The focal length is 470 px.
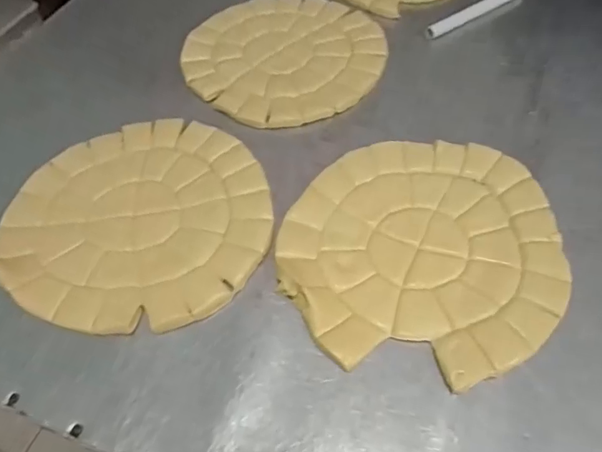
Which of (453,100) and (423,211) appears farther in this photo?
(453,100)

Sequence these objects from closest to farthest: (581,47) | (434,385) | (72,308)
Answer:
(434,385)
(72,308)
(581,47)

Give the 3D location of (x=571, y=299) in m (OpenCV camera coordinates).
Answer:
(0.283, 0.077, 0.490)

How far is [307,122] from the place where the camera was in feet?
2.105

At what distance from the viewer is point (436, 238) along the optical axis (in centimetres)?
53.4

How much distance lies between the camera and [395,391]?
0.452 metres

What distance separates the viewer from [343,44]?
72.1 centimetres

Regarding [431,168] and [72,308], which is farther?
[431,168]

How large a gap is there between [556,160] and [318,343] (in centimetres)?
38.9

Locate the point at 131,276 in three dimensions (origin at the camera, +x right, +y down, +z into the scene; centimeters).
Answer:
(-18.7, 5.6, 52.7)

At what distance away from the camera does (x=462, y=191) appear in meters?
0.573

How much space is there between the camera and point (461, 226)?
54.1cm

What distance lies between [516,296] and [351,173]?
0.773ft

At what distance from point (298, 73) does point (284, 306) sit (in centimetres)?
36.1

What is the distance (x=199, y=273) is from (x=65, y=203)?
0.203m

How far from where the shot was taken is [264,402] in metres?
0.452

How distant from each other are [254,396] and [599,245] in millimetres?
411

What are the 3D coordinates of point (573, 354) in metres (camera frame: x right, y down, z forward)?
(0.266, 0.126, 0.457)

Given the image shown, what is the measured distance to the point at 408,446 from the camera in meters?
0.429

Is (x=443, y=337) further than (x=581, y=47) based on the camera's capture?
No

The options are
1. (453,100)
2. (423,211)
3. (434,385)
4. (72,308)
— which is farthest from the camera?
(453,100)

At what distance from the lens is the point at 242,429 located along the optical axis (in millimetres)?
440

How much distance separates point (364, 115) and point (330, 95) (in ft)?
0.188
